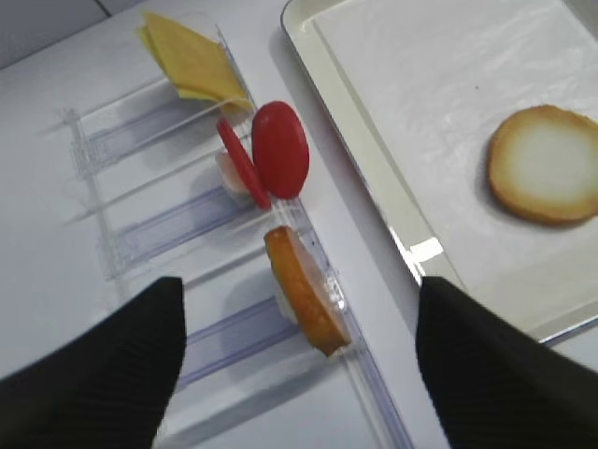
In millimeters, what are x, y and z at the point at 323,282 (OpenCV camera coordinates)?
(17, 56, 321)

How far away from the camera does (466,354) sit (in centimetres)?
9.0

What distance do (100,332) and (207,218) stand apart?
325mm

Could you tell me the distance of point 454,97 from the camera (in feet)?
1.314

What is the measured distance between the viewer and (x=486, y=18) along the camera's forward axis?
16.50 inches

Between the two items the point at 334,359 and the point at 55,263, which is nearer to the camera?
the point at 334,359

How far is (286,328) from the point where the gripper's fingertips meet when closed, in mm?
256

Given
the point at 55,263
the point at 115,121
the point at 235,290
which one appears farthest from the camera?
the point at 115,121

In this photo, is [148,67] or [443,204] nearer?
[443,204]

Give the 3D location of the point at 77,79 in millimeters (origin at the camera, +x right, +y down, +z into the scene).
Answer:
(-235, -130, 487)

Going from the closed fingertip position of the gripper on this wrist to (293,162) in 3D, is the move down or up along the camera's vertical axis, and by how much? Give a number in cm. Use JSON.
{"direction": "up", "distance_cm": 5.9}

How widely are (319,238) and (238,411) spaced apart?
0.486 ft

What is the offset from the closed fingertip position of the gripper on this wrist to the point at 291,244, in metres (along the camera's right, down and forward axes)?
(-0.007, -0.002, 0.170)

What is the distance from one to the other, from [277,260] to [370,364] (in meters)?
0.125

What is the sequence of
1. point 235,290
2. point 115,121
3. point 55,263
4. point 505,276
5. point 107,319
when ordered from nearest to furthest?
point 107,319 → point 505,276 → point 235,290 → point 55,263 → point 115,121

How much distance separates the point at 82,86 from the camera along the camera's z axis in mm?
482

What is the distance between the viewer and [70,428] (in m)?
0.064

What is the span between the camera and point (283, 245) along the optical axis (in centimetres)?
29.1

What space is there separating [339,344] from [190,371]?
0.145m

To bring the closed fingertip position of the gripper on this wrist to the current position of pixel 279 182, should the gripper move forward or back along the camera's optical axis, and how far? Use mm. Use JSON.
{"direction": "forward", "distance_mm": 241}

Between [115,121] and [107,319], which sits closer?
[107,319]

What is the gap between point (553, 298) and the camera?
0.337 metres

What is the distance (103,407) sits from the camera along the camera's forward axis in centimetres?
7.5

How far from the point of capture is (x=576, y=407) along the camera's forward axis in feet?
0.202

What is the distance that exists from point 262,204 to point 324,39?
187 millimetres

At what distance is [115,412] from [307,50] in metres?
0.408

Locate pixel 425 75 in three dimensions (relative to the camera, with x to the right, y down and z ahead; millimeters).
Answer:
(113, -115, 412)
